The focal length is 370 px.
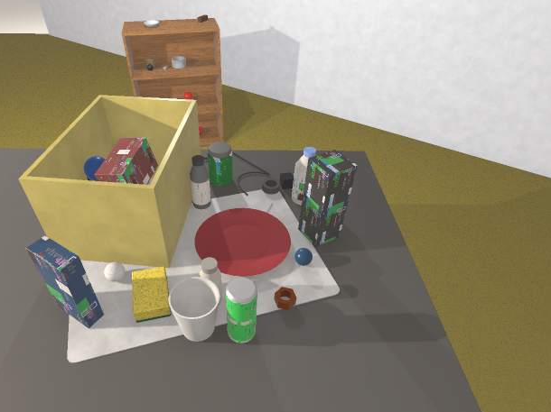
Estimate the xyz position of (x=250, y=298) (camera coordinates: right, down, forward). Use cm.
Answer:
(-4.1, 15.1, 59.0)

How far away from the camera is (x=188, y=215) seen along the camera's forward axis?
931mm

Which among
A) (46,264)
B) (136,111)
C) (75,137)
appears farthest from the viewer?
(136,111)

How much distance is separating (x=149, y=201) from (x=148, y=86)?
2.17 metres

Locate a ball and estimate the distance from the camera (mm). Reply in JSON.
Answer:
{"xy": [114, 271], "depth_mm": 728}

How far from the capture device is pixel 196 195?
922 mm

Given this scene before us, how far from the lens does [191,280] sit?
0.66m

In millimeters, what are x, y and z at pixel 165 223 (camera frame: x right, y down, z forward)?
(-227, 35, 742)

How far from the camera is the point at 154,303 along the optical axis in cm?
68.0

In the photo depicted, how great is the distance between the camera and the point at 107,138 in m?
0.98

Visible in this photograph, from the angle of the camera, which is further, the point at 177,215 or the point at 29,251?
the point at 177,215

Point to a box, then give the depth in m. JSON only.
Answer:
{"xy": [326, 196], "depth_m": 0.778}

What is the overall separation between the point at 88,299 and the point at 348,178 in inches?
21.93

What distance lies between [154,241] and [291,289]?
29.7cm

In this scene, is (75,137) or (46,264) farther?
(75,137)

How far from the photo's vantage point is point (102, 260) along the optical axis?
787 millimetres

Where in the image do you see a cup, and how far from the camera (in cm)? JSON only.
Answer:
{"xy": [195, 304], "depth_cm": 69.3}

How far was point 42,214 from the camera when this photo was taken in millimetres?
705

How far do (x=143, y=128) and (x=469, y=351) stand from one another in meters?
1.53

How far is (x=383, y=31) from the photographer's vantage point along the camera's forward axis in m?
2.65
